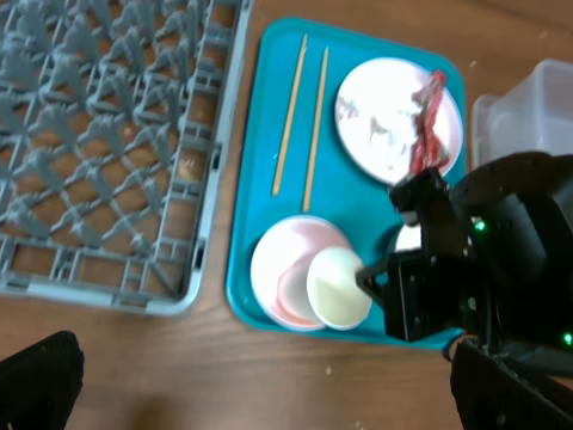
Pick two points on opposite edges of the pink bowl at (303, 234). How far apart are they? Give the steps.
Actual span ≈ 12.2 cm
Opposite edges: (278, 322), (313, 216)
Span in the image = sqrt((313 - 278)^2 + (322 - 216)^2) = 112 px
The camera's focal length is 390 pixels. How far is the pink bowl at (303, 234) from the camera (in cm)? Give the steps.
Distance from the camera = focal length * actual span / span in the image = 390 * 12.2 / 112 = 42.5 cm
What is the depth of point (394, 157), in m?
0.52
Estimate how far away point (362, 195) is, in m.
0.50
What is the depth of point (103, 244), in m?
0.41
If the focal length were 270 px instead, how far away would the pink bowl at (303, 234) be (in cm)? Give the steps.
Distance from the camera = focal length * actual span / span in the image = 270 * 12.2 / 112 = 29.4 cm
